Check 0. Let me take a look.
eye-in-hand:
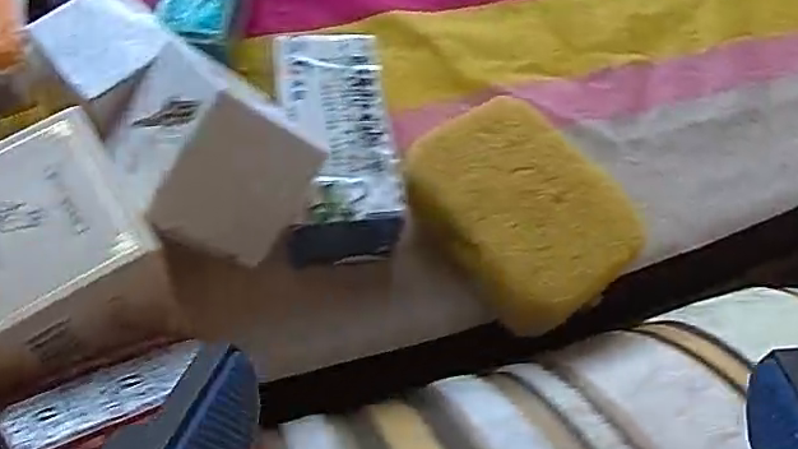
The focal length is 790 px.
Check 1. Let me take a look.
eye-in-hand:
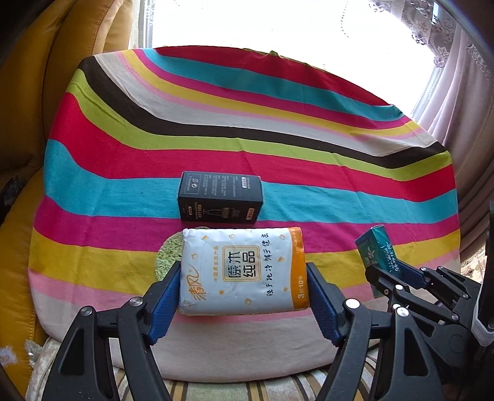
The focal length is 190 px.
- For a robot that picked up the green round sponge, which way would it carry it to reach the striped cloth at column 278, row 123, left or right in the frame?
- right
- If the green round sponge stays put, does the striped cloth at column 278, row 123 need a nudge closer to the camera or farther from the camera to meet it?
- closer
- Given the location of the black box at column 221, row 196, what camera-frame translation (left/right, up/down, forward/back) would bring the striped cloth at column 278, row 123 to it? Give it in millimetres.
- left by 97 millimetres, then down by 181 millimetres, then back by 203 millimetres
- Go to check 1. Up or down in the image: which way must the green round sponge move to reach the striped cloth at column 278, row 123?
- up
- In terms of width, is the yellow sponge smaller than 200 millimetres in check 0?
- yes
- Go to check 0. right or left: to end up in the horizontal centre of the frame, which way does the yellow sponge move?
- left
